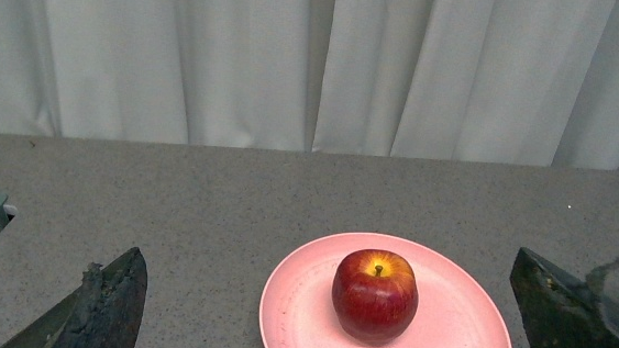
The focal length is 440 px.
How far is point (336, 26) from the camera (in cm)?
58.1
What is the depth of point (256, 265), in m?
0.486
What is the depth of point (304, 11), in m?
0.585
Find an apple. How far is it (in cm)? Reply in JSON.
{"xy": [374, 288], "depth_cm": 36.6}
